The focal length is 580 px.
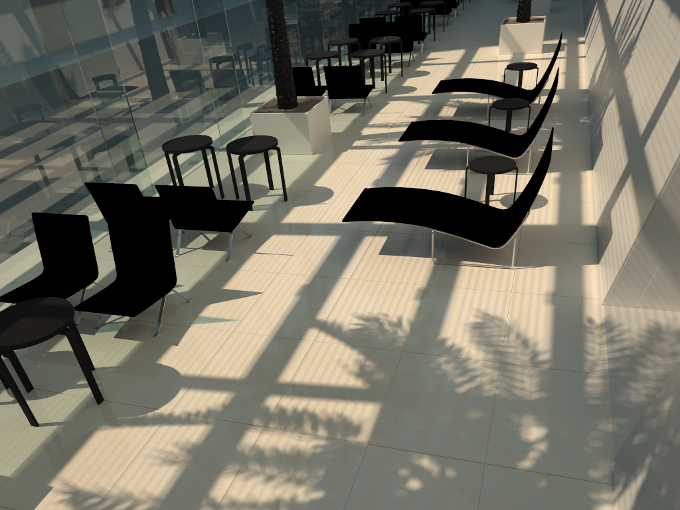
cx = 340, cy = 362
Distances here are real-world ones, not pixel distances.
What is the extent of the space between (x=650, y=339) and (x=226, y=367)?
3597 millimetres

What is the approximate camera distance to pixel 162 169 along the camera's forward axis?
27.8ft

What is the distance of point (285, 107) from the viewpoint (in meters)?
9.40

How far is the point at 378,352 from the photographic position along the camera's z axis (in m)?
5.03

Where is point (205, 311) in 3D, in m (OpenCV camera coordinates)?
(-1.35, -0.51, 5.81)

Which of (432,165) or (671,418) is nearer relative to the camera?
(671,418)

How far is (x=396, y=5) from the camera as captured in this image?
56.3ft

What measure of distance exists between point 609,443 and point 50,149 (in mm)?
6417

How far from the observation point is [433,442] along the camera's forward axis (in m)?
4.13

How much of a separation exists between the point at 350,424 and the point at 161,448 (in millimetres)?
1423

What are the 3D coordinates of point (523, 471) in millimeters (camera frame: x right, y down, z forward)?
(1222, 721, 3852)

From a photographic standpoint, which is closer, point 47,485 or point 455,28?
point 47,485

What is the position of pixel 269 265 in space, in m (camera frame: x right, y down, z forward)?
(-0.79, -1.08, 6.47)

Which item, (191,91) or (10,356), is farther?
(191,91)

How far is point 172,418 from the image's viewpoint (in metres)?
4.58

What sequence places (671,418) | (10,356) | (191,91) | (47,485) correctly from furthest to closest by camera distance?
(191,91)
(10,356)
(47,485)
(671,418)

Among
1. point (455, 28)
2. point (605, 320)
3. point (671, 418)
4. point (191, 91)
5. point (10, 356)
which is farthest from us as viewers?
point (455, 28)

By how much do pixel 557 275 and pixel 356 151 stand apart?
187 inches

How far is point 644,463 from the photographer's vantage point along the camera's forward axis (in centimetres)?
332

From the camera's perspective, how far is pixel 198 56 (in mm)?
8988

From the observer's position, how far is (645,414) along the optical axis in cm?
352

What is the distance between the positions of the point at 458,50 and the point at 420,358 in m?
13.2

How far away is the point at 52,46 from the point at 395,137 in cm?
532
